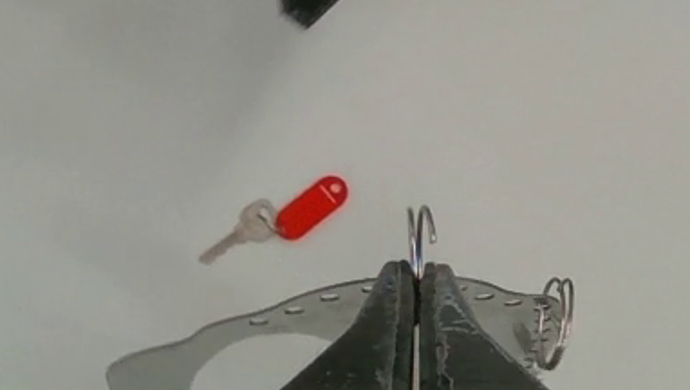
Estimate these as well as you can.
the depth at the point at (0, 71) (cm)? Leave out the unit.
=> 57.5
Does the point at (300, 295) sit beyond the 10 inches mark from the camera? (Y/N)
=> Y
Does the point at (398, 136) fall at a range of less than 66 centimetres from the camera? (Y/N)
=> Y
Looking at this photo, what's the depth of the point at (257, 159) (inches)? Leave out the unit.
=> 19.3
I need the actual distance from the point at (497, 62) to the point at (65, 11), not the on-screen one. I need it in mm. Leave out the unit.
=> 318
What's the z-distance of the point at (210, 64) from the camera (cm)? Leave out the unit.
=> 52.8
